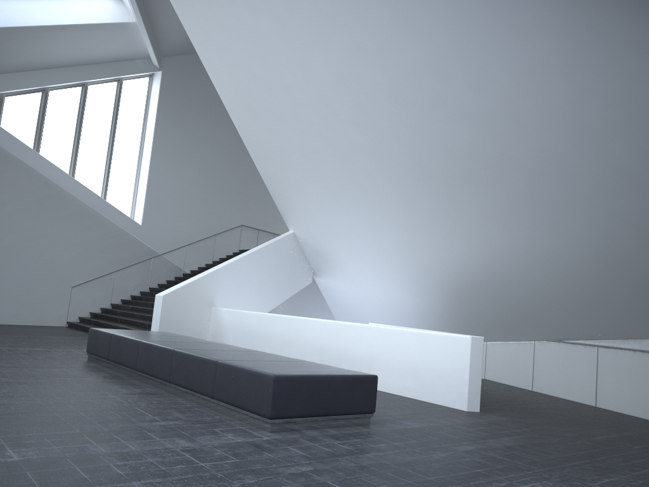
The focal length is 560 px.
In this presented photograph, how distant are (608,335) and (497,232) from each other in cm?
268

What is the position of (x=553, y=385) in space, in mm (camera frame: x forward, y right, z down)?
(11382, 4640, 2882)

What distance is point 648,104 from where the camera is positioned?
6.48 meters

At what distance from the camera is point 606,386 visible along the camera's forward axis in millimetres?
10089

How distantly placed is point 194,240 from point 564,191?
16569 mm

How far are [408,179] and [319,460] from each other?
7350mm

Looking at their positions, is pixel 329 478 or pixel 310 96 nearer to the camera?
pixel 329 478

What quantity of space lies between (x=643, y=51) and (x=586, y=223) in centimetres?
305

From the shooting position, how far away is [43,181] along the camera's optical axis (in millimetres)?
17329

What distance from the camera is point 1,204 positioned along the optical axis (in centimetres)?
1632

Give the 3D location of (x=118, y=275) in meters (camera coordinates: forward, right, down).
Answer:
(19.58, -7.16, 1.11)

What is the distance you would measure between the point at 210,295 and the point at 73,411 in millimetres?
8762

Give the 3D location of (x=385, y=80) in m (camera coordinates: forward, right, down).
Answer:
(9.55, 1.03, -2.77)

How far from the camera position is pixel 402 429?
251 inches

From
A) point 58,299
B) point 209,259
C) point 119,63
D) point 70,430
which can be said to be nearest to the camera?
point 70,430

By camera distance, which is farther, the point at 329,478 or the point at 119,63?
the point at 119,63

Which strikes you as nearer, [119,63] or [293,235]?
[293,235]

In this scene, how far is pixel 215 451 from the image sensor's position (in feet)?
15.4

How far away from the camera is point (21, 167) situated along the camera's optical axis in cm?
1678

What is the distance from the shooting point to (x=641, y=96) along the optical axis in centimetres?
648

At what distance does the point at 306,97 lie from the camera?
11.8 m

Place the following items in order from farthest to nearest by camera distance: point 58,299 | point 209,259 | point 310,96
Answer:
point 209,259, point 58,299, point 310,96

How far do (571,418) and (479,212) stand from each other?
3.77 metres
